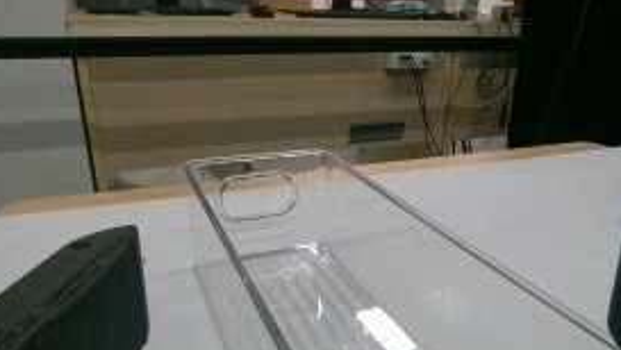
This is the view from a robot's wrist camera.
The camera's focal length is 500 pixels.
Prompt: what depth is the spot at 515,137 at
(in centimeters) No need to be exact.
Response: 163 cm

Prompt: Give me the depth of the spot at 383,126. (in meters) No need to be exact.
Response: 1.75 m

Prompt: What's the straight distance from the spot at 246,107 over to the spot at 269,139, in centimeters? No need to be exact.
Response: 13 cm

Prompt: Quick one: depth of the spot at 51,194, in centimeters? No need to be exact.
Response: 139 cm

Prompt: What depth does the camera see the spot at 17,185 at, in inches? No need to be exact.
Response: 53 in

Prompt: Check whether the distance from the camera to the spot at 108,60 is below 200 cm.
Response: Yes

